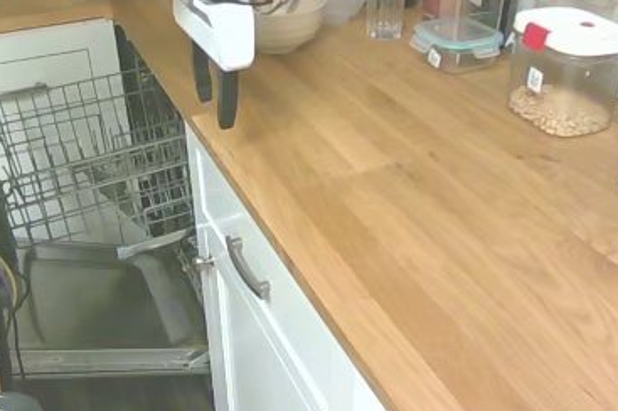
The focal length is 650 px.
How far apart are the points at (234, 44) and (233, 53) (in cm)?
1.0
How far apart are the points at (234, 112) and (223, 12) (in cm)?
15.2
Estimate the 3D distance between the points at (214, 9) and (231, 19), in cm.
2.1
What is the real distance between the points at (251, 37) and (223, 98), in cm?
10.2
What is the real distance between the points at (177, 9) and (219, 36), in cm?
17.5
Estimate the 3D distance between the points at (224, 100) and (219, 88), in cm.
1.7
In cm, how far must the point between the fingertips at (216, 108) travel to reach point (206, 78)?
4.9
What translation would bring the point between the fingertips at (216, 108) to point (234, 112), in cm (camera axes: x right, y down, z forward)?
3.0, 0.6, -4.3
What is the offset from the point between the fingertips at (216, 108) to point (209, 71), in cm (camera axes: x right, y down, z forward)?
-1.2, -5.1, 1.7
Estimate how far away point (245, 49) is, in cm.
73.1
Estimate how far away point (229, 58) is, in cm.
72.7
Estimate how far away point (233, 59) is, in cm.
72.9
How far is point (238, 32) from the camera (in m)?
0.721
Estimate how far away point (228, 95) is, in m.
0.798
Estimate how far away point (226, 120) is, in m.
0.820
